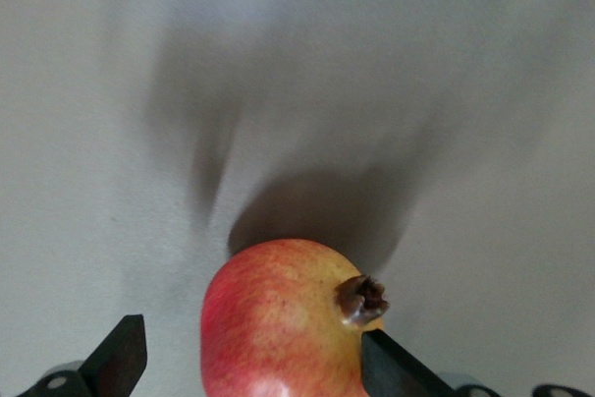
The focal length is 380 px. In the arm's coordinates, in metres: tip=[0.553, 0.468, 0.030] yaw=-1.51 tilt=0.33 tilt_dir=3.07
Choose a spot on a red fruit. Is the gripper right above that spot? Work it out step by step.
Red fruit: at (288, 309)
Spot straight below the gripper: (258, 320)
Offset right in the picture ≈ 0.013 m
Offset up in the picture ≈ 0.030 m
Picture right, in the arm's axes = (cos(yaw), sin(yaw)) = (cos(-1.51), sin(-1.51)) = (0.061, -0.998)
Picture up, in the arm's axes = (-sin(yaw), cos(yaw)) = (0.998, 0.061)
Move = offset right × picture right + offset up × picture up = 0.013 × (0.061, -0.998) + 0.030 × (0.998, 0.061) = (0.031, -0.011) m
Target = tip + move = (0.553, 0.468) + (0.031, -0.011) = (0.584, 0.457) m
Distance to move = √(0.031² + (-0.011)²) = 0.033 m
Lined up (within 0.02 m)? 0.033 ≥ 0.02, so no
